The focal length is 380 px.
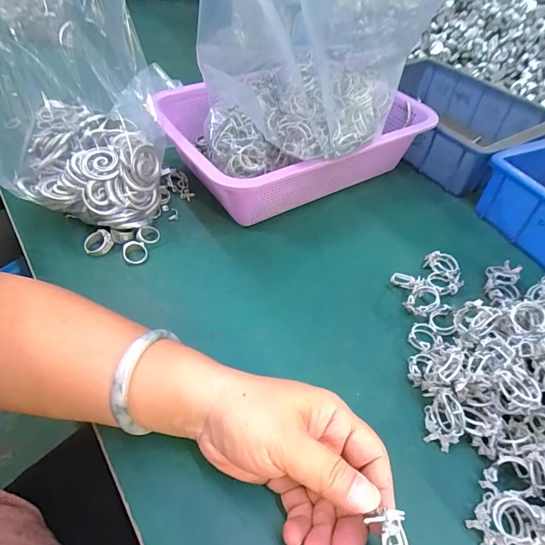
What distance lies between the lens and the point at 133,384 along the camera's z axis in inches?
9.02

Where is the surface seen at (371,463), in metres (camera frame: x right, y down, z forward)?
(0.056, 0.108, 0.212)

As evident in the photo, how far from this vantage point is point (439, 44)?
0.71m

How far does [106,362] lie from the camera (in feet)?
0.78

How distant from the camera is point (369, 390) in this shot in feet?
0.98

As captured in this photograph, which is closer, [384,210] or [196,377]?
[196,377]

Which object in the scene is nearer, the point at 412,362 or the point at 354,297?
the point at 412,362

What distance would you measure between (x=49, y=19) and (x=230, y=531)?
387 mm

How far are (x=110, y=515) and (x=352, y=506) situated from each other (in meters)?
0.27

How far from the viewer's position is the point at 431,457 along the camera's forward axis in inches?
10.51

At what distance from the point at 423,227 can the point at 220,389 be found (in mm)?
324

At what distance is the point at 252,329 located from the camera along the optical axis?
13.20 inches

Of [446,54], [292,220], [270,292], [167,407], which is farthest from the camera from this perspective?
[446,54]

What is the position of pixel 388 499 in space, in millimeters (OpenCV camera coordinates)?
(62, 122, 202)

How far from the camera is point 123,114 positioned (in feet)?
1.33

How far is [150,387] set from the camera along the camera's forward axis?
0.741 ft

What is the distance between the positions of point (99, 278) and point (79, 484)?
0.669 feet

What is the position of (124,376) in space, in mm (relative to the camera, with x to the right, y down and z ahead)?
(-90, 64, 229)

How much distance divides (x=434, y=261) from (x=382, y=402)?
167 mm

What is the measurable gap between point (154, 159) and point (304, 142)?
0.15 m

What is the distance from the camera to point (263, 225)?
423 millimetres

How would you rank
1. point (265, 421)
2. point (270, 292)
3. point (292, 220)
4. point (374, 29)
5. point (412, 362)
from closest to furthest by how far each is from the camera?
point (265, 421), point (412, 362), point (270, 292), point (292, 220), point (374, 29)

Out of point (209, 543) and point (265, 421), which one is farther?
point (209, 543)
